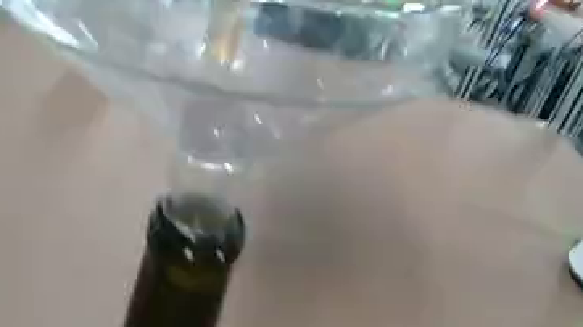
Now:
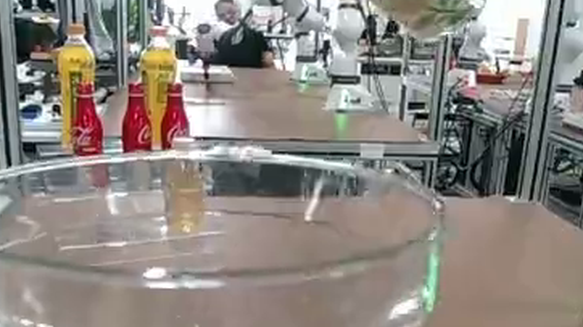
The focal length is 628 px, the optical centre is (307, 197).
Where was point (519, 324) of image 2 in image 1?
[506, 236]
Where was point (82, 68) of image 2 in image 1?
out of view
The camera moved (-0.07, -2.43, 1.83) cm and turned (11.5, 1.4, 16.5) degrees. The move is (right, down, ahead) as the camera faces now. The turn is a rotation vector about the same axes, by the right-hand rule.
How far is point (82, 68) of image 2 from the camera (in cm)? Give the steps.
Same point in image 1: out of view, so can't triangulate
Depth by eye ≈ 109.1 cm
